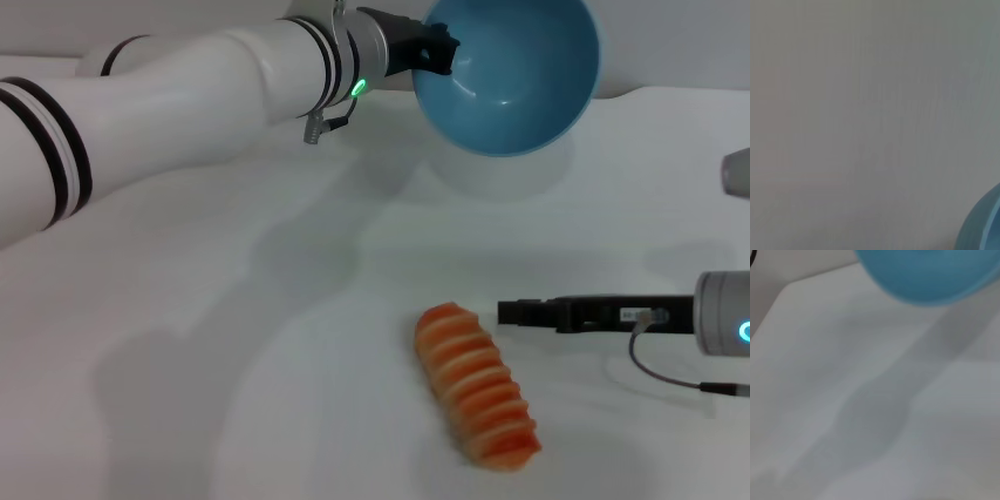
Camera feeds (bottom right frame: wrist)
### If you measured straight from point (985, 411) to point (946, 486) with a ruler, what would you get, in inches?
That's roughly 2.5 inches.

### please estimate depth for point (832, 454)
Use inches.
Roughly 14.8 inches from the viewpoint.

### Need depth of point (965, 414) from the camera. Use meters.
About 0.295 meters from the camera.

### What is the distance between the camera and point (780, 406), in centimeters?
I'd say 50.6 centimeters.

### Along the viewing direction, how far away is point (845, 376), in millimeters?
439 millimeters.

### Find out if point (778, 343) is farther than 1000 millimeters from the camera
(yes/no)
No

